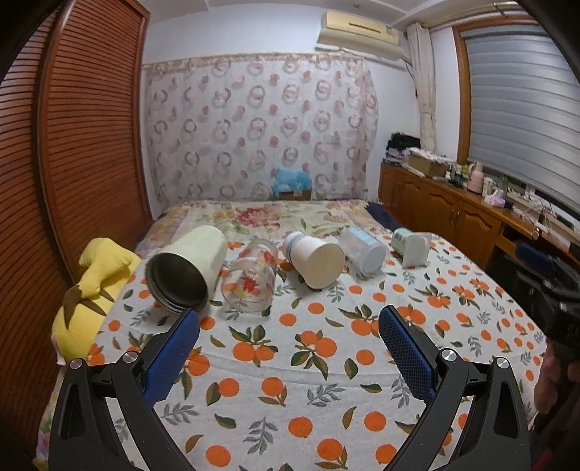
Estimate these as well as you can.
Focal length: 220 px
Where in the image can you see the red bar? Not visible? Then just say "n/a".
n/a
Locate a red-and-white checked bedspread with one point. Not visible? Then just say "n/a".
n/a
